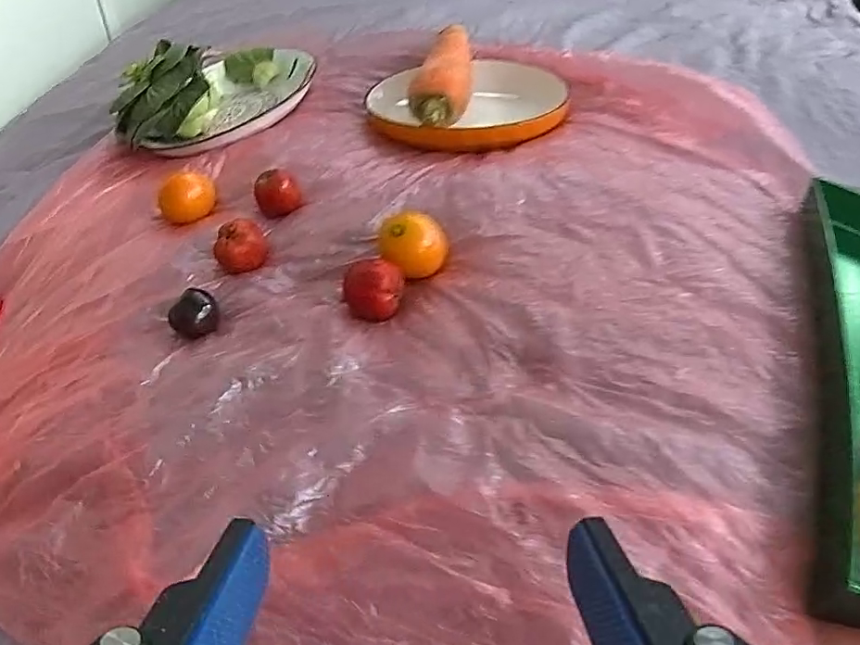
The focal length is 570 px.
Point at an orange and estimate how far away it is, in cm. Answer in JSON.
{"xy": [411, 240], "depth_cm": 29.8}
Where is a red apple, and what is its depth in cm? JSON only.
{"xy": [276, 190], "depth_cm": 35.3}
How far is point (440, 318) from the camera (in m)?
0.28
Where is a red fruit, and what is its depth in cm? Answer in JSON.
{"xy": [374, 286], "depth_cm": 28.8}
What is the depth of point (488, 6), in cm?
61.8
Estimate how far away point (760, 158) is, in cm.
35.6
